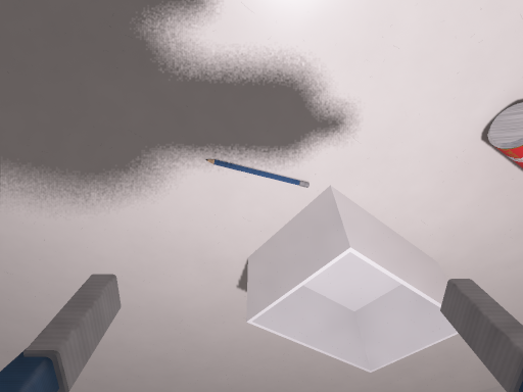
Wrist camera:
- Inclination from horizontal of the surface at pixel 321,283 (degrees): 0 deg
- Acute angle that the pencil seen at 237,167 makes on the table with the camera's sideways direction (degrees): 17 deg
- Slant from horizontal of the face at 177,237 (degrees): 0 deg
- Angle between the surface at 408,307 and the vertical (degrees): 0 deg
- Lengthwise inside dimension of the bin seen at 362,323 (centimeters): 23.0cm
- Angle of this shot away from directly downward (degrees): 38 deg
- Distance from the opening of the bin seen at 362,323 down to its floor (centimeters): 10.0cm
